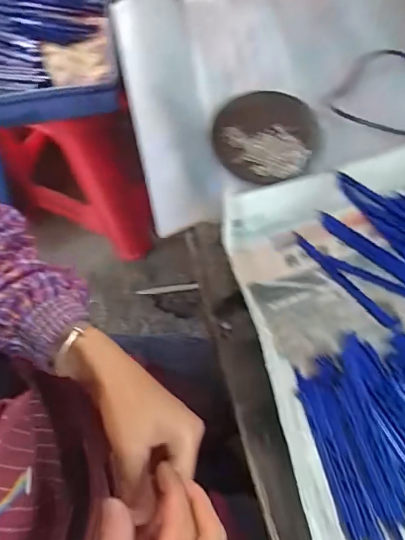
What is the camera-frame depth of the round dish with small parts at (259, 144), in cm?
45.6
